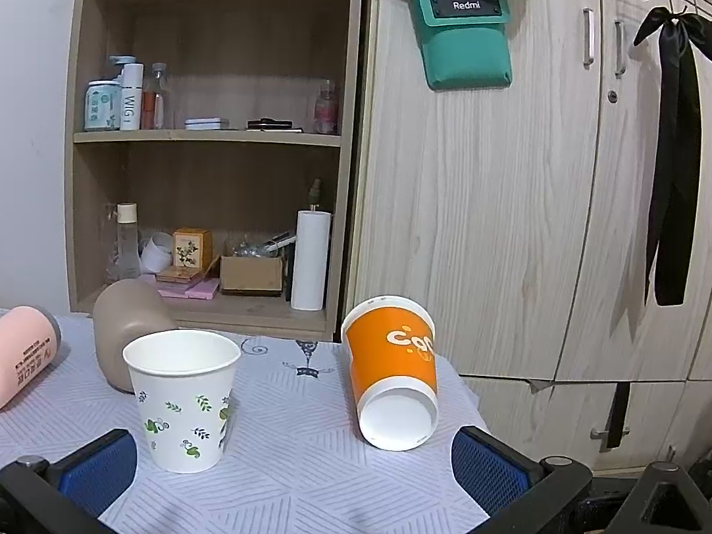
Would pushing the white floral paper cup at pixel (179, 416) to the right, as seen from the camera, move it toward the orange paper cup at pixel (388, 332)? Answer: yes
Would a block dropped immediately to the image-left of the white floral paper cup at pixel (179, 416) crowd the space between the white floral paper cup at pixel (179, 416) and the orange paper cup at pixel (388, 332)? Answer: no
